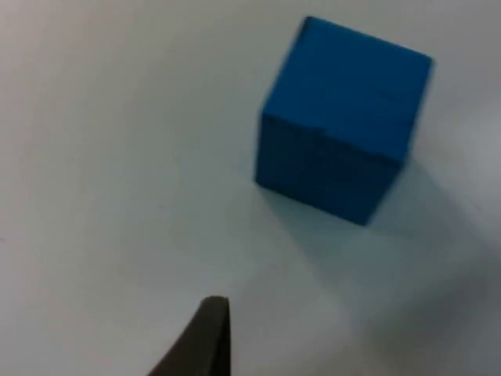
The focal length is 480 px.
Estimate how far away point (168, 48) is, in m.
0.22
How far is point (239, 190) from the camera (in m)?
0.19
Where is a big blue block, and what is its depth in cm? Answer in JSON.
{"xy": [341, 109], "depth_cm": 15.4}
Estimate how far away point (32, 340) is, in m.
0.16
